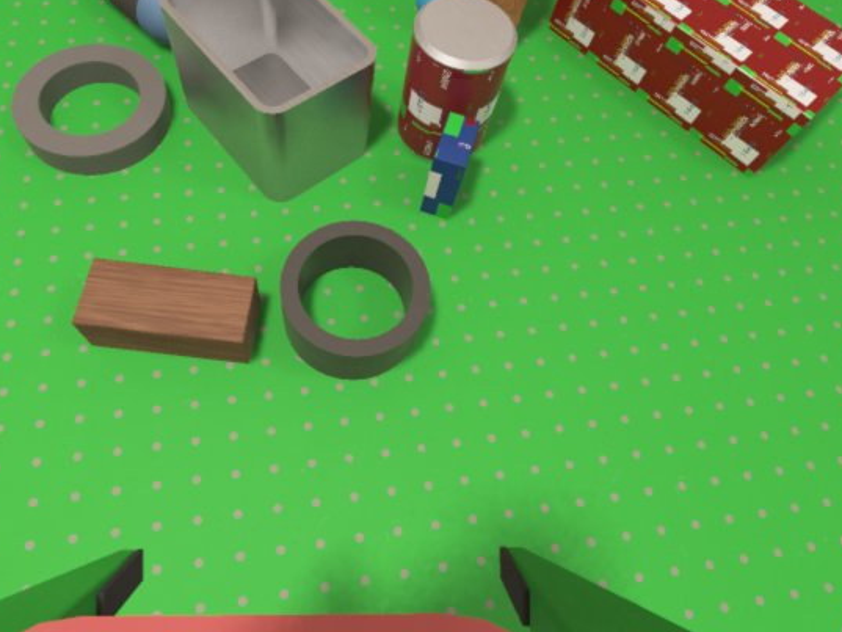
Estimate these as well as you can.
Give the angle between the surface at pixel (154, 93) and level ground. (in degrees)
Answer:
0
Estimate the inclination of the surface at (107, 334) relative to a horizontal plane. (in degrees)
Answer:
89
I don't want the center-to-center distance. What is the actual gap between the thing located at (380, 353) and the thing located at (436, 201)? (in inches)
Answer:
2.2
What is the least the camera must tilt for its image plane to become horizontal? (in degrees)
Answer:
25
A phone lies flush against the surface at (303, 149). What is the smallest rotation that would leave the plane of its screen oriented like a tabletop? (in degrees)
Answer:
90
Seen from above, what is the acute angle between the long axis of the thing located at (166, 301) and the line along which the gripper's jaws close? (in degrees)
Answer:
6
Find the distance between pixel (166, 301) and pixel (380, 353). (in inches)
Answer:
5.5
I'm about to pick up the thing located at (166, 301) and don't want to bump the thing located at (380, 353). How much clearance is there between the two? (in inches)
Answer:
0.7
